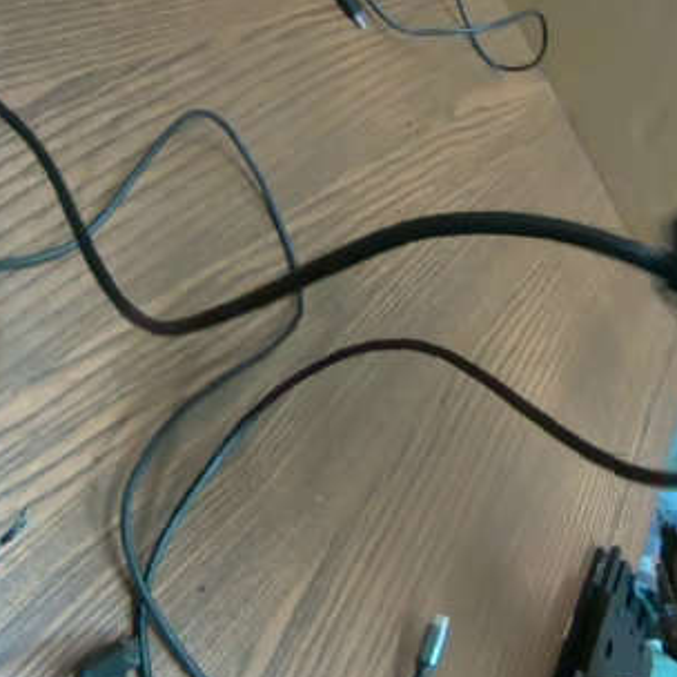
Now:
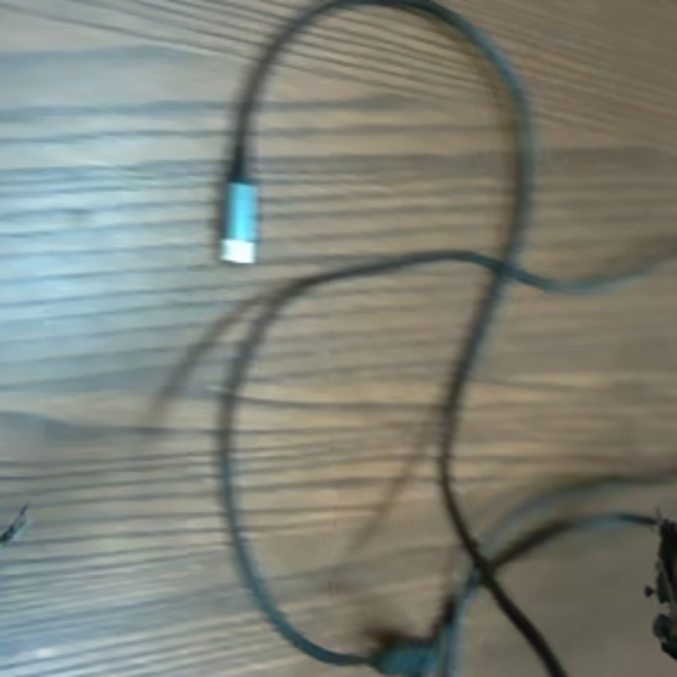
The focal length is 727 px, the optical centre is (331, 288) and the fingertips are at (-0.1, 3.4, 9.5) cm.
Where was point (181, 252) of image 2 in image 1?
out of view
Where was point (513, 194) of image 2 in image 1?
out of view
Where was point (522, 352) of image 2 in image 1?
[65, 327]
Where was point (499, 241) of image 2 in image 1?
out of view
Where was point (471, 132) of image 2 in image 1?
out of view
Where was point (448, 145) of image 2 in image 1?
out of view
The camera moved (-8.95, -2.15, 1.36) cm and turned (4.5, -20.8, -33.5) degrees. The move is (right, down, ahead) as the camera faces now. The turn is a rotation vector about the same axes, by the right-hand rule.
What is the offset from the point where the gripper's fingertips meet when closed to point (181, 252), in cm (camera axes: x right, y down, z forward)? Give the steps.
Match in image 1: out of view, so can't triangulate
Estimated depth ≈ 25.6 cm
Right of the camera = (x - centre x) * depth / focal length = (181 - 331) * 25.6 / 727 = -5.3 cm
Down from the camera = (y - centre y) * depth / focal length = (252 - 288) * 25.6 / 727 = -1.3 cm
From the fingertips = (right, down, depth) - fingertips = (-5.3, -1.3, 25.6) - (-0.1, 3.4, 9.5) = (-5.2, -4.7, 16.1) cm
Would the fingertips close on that exact spot? no
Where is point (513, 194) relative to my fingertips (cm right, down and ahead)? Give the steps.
Match in image 1: out of view, so can't triangulate
Estimated depth ≈ 33.7 cm
Right of the camera = (x - centre x) * depth / focal length = (513 - 331) * 33.7 / 727 = 8.4 cm
Down from the camera = (y - centre y) * depth / focal length = (194 - 288) * 33.7 / 727 = -4.4 cm
From the fingertips = (right, down, depth) - fingertips = (8.4, -4.4, 33.7) - (-0.1, 3.4, 9.5) = (8.5, -7.8, 24.2) cm
Would the fingertips close on that exact spot? no
